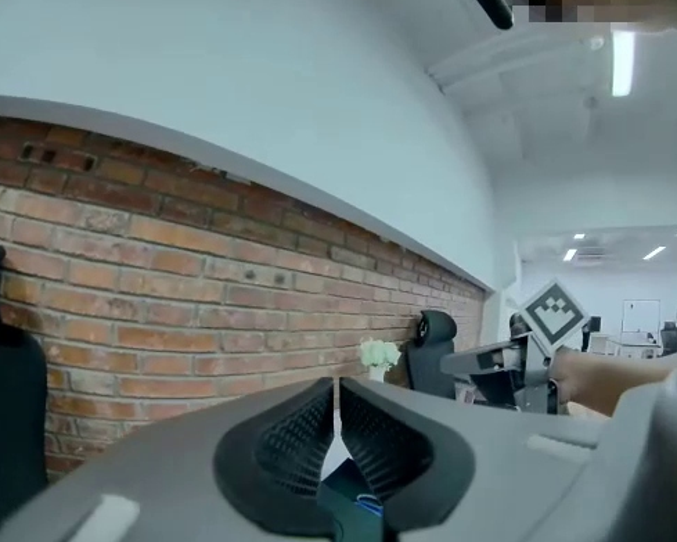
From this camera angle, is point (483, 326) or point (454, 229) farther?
point (483, 326)

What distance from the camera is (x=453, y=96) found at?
1414 mm

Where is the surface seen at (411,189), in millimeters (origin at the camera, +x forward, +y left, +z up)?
(778, -292, 326)

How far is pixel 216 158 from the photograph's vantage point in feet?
1.231

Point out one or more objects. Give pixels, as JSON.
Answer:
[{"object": "container", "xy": [350, 512]}]

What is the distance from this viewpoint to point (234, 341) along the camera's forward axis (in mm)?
471

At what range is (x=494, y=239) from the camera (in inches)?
77.96

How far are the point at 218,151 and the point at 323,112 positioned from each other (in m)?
0.315

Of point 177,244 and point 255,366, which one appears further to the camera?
point 255,366

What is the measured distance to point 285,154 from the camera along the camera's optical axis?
1.401ft

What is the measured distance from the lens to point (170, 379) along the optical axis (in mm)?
365

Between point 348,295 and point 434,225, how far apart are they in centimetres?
53.1

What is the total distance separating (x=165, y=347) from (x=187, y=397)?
0.133 metres

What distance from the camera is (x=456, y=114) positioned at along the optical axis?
1.384 meters

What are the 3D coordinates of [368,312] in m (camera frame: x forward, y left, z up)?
(0.789, -0.117, -0.160)

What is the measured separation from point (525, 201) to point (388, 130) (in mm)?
2284

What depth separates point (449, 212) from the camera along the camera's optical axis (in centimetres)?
104.1

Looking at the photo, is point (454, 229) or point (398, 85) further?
point (454, 229)
